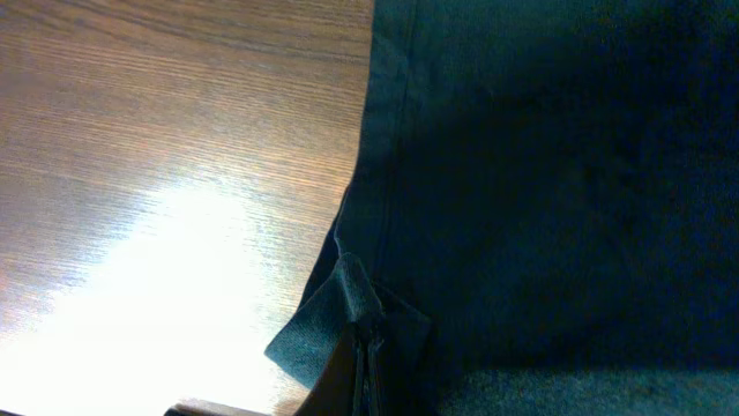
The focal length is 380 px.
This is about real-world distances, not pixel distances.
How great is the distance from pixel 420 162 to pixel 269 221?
11.5 cm

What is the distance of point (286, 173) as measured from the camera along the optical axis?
248 millimetres

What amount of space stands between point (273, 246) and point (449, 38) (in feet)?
0.581

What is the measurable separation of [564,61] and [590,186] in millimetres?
68

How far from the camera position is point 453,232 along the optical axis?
0.205 m

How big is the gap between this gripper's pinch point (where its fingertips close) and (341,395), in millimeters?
36

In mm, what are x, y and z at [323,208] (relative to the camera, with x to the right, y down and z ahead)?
(-31, 0, 253)

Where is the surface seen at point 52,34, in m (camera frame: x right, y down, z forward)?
(-0.202, -0.111, 0.236)

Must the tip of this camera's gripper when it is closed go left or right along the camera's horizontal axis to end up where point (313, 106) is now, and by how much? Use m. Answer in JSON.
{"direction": "left", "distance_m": 0.034}

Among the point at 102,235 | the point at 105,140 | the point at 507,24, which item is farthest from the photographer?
the point at 102,235

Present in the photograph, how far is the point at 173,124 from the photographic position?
0.246 meters

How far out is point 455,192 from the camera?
0.209m

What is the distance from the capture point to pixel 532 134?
207mm

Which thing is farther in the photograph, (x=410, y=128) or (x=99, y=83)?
(x=99, y=83)

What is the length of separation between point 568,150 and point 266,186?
0.612 feet

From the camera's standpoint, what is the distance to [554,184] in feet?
0.674

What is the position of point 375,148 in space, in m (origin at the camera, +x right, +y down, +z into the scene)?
(0.003, -0.036, 0.226)

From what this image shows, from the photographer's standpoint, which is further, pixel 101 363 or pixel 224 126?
pixel 101 363

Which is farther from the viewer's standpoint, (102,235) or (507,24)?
(102,235)

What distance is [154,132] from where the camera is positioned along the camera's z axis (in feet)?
0.822

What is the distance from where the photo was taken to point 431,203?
0.210 metres

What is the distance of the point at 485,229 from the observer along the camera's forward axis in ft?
0.668

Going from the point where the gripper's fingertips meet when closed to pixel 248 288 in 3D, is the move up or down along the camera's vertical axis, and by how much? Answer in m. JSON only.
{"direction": "down", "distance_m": 0.027}

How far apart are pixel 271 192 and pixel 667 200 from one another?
0.232m

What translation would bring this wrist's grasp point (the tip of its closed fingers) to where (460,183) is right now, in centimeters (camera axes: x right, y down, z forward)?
(5.1, -4.8, 11.4)

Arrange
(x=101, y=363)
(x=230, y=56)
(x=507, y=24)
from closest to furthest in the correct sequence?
(x=507, y=24) < (x=230, y=56) < (x=101, y=363)
